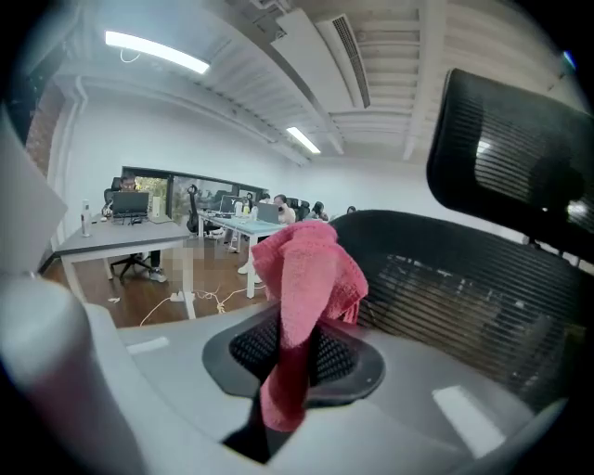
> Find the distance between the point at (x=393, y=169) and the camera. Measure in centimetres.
Around 283cm
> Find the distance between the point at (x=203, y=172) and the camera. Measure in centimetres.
Around 248cm
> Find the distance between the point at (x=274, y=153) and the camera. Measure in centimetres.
Around 372cm
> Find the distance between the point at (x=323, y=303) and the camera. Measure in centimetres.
Around 8cm
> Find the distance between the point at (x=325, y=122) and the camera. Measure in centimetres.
Around 225cm
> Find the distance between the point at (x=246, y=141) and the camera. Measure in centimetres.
Around 297cm
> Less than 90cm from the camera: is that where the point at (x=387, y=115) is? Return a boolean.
False
